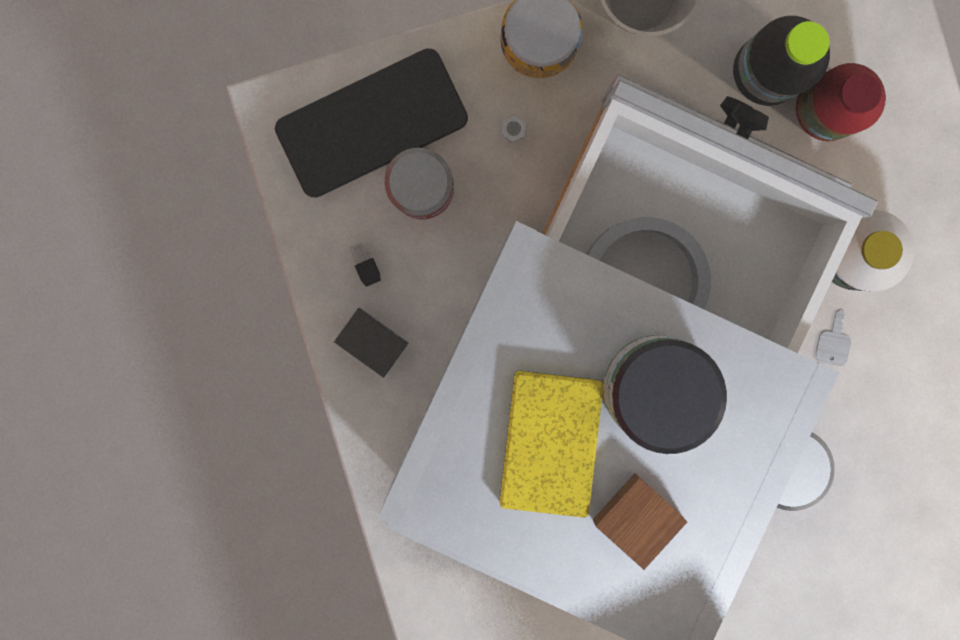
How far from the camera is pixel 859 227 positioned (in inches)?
70.13

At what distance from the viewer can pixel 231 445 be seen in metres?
2.768

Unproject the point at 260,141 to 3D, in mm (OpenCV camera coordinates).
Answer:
(-184, -149, 1892)

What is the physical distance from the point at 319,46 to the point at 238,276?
29.8cm

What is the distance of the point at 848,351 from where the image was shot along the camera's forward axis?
189.3 centimetres

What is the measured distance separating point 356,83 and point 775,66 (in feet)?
1.195

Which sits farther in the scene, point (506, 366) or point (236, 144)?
point (236, 144)

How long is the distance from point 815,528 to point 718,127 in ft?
1.522

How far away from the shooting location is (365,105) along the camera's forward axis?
74.13 inches

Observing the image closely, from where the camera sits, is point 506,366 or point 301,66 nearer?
point 506,366

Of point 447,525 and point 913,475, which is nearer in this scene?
point 447,525

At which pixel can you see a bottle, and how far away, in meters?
(876, 254), 1.752 meters

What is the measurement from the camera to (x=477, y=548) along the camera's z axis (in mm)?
1561

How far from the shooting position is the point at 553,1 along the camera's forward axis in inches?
70.62

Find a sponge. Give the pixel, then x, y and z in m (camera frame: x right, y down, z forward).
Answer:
(551, 444), at (0.048, 0.084, 1.531)

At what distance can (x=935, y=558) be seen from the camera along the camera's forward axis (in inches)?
74.77

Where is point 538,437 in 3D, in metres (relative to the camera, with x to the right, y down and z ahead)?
(0.040, 0.080, 1.531)

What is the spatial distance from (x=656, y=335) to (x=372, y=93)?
44.6 cm

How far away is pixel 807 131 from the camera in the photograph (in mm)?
1881
